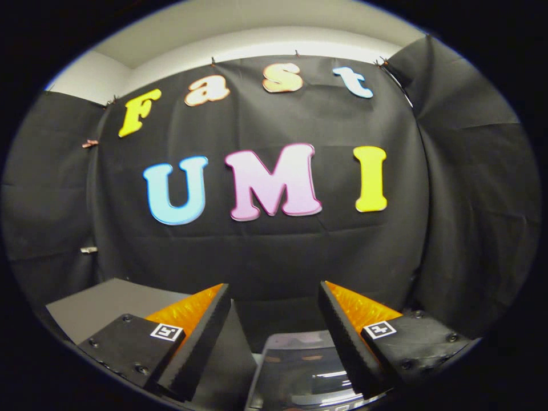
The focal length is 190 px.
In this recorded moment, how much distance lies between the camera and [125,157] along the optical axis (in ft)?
2.53

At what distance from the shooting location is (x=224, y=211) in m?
0.73

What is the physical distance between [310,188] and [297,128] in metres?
0.29

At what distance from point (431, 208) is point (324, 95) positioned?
2.598 feet

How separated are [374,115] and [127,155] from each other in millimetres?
1295

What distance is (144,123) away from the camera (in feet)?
2.50

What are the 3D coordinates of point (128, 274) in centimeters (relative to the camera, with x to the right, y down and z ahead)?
(-86.7, 45.4, 78.1)

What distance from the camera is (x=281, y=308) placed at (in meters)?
0.71

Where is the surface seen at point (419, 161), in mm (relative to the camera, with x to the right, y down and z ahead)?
(696, -253, 671)

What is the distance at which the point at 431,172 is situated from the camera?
65.5cm

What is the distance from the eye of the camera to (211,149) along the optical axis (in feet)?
2.40

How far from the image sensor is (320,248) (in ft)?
2.30

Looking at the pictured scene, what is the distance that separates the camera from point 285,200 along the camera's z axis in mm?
709

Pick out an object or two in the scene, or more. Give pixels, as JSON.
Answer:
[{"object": "washing machine", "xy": [303, 371]}]

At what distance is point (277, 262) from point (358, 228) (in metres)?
0.36
